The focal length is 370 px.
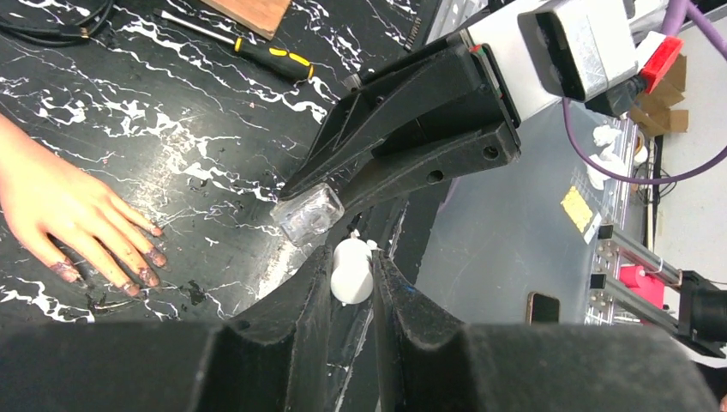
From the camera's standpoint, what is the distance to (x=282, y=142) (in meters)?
0.495

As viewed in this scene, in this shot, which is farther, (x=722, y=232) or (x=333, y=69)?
(x=722, y=232)

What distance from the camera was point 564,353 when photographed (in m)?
0.032

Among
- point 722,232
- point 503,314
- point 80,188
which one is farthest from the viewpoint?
point 722,232

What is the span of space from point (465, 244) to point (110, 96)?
527mm

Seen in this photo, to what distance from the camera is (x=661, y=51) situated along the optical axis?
159 mm

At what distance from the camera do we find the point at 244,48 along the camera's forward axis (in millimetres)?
476

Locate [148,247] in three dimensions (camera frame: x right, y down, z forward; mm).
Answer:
(-224, 41, 395)

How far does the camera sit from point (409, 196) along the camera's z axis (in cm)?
57.2

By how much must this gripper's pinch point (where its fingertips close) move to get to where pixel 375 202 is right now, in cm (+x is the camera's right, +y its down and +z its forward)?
(1.3, -2.2, 6.6)

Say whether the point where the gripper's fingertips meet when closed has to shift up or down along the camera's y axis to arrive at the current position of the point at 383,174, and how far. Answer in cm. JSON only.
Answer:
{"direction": "up", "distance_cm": 3.8}

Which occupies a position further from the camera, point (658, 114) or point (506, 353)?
point (658, 114)

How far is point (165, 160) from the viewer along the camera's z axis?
428 millimetres

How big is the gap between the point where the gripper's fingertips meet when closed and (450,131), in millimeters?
109

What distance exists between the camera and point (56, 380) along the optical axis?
0.097ft

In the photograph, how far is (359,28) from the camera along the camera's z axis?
1.907 ft

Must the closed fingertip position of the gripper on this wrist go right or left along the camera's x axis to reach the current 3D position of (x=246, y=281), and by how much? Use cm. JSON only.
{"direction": "left", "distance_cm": 13.1}

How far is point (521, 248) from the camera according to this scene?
66.2 centimetres

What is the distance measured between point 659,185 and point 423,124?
9.335 feet

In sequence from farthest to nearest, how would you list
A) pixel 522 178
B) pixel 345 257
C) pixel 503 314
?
pixel 522 178, pixel 503 314, pixel 345 257

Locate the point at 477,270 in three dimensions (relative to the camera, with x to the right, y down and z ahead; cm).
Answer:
(19.9, 10.1, 61.0)

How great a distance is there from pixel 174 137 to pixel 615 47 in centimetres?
43.2

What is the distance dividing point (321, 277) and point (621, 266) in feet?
2.982

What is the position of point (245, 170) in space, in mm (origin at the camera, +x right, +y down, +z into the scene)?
(-140, -49, 468)

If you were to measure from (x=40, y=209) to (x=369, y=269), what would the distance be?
36.3 centimetres
